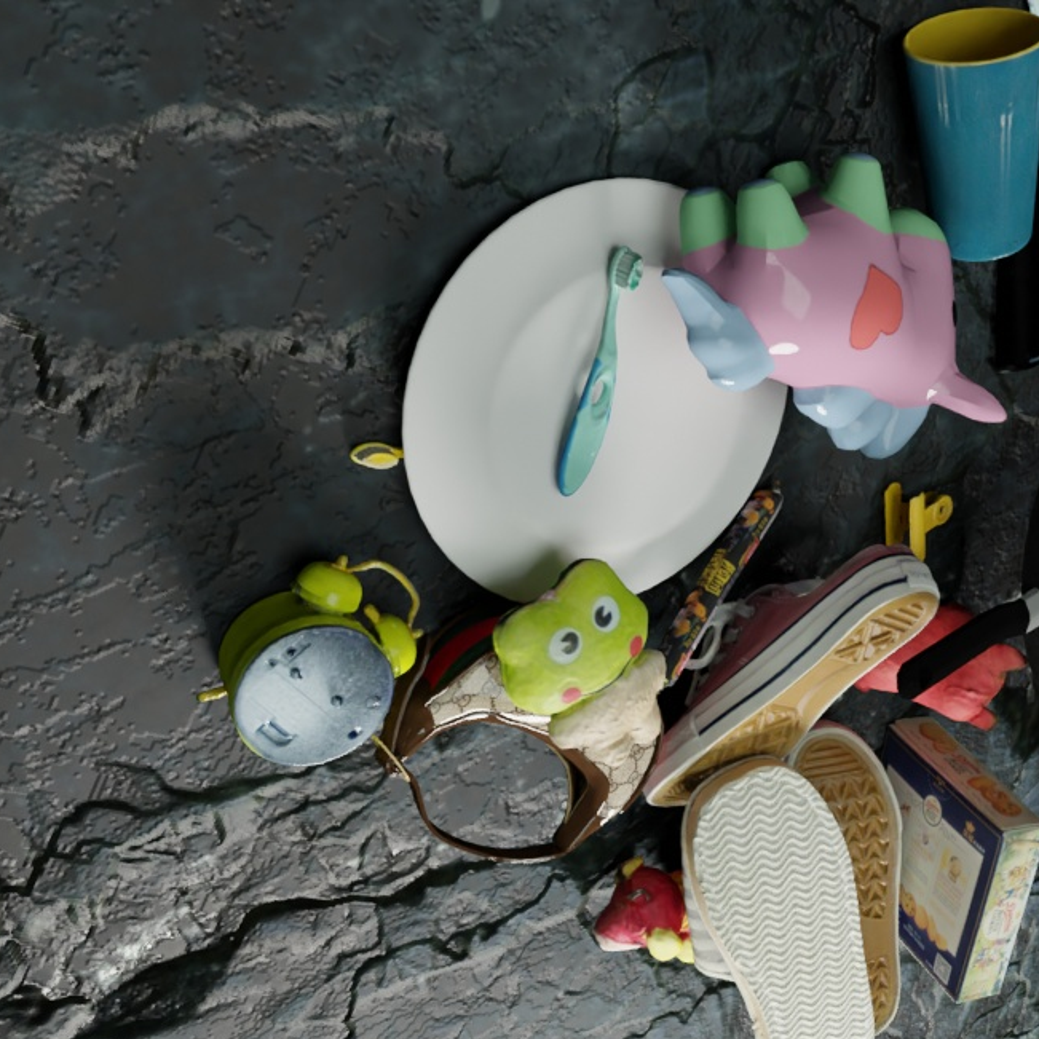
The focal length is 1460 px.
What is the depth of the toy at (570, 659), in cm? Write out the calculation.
Opposite edges: (513, 705), (634, 593)
True span across the line of sight ≈ 8.9 cm
Span in pixels = sqrt((634 - 513)^2 + (705 - 593)^2) = 165 px
Depth = focal length * true span / span in pixels = 1460 * 8.9 / 165 = 78.8 cm
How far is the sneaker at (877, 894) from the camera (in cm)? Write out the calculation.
Opposite edges: (808, 733), (897, 1007)
True span across the line of sight ≈ 20.5 cm
Span in pixels = sqrt((897 - 808)^2 + (1007 - 733)^2) = 288 px
Depth = focal length * true span / span in pixels = 1460 * 20.5 / 288 = 103.9 cm
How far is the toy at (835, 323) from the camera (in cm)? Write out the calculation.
Opposite edges: (778, 164), (880, 459)
True span across the line of sight ≈ 16.8 cm
Span in pixels = sqrt((880 - 778)^2 + (459 - 164)^2) = 312 px
Depth = focal length * true span / span in pixels = 1460 * 16.8 / 312 = 78.6 cm
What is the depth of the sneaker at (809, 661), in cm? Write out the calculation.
Opposite edges: (645, 799), (915, 555)
True span across the line of sight ≈ 22.5 cm
Span in pixels = sqrt((915 - 645)^2 + (799 - 555)^2) = 364 px
Depth = focal length * true span / span in pixels = 1460 * 22.5 / 364 = 90.2 cm
